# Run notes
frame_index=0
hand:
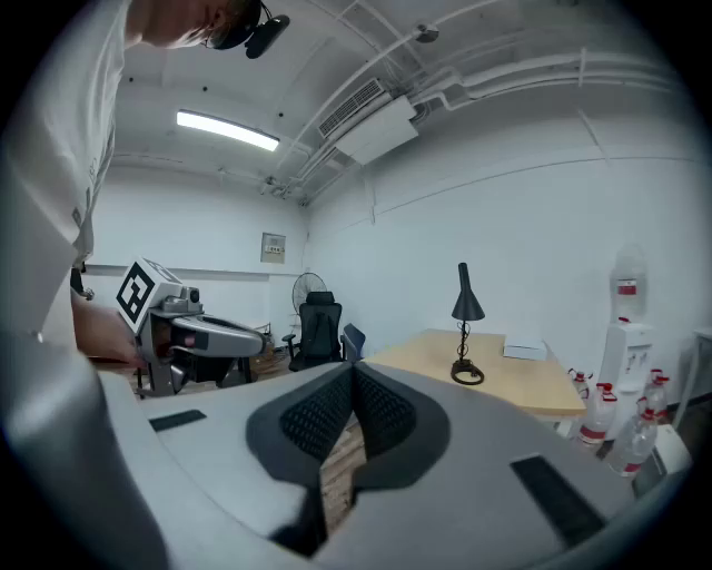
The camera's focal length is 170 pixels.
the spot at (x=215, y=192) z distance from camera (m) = 2.3
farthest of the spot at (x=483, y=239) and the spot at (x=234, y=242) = spot at (x=234, y=242)
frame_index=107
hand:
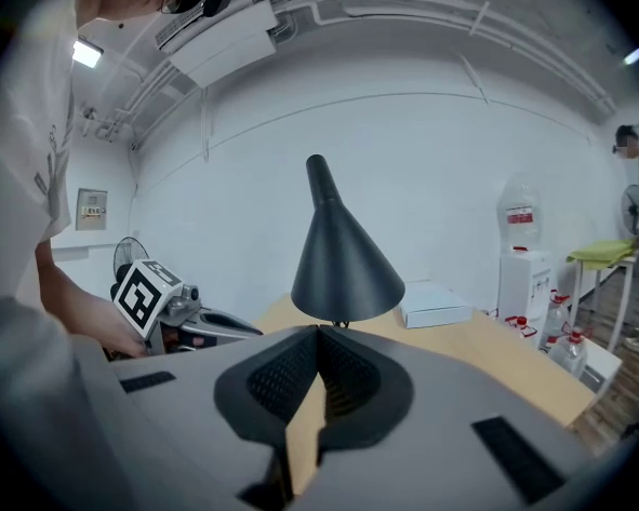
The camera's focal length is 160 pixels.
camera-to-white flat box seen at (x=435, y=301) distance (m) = 0.5
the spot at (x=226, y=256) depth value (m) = 1.3
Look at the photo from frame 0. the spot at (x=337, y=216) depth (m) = 2.8
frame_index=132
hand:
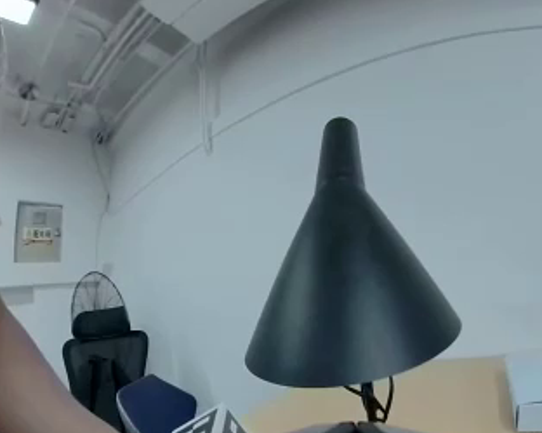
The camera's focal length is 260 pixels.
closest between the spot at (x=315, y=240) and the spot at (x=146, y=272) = spot at (x=315, y=240)
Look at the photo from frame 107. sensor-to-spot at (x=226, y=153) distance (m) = 1.2
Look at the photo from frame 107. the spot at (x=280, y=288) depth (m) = 1.2
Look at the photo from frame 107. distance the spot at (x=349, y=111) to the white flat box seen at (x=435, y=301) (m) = 1.3
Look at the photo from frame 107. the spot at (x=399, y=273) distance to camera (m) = 1.0
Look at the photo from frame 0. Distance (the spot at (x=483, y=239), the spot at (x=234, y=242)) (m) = 3.6
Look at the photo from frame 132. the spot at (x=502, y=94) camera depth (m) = 0.8
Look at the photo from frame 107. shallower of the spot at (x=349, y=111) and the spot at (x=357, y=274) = spot at (x=357, y=274)
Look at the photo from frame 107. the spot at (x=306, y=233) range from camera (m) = 1.1
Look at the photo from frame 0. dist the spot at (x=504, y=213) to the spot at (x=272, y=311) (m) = 3.6
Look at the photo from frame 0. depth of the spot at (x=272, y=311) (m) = 3.0
